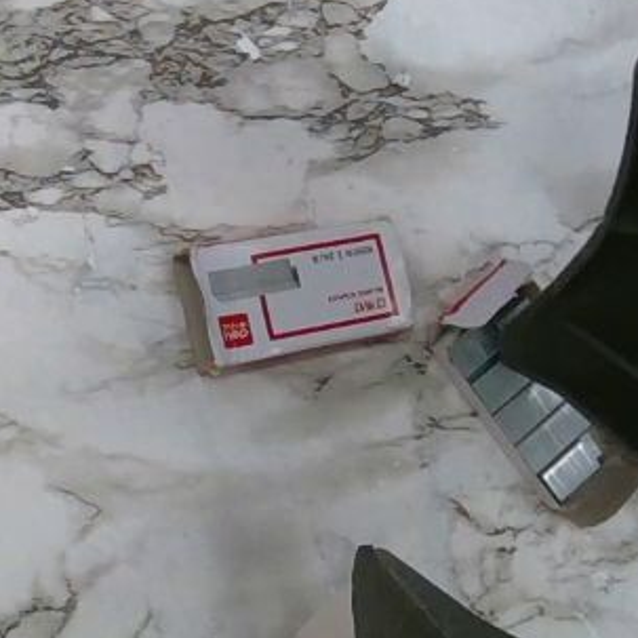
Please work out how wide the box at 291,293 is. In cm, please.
3.6 cm
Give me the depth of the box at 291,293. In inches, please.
11.0 in
